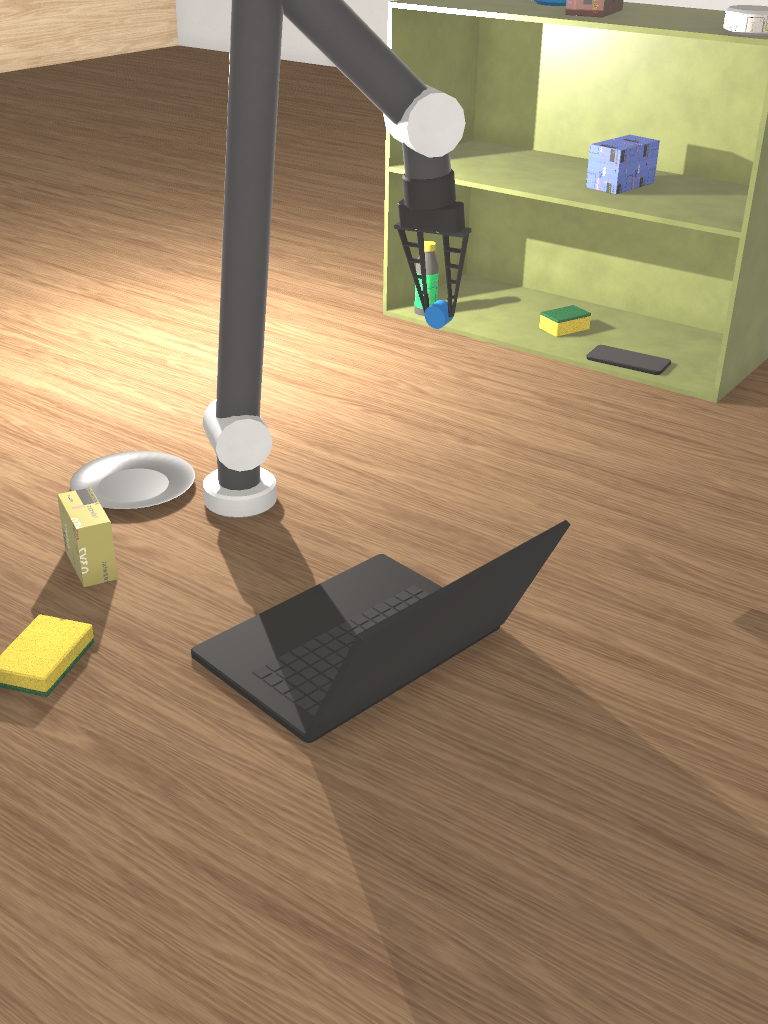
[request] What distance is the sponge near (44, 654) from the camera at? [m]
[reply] 1.31 metres
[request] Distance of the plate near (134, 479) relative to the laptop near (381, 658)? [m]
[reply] 0.70 metres
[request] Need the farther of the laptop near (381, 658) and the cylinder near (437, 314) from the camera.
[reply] the cylinder
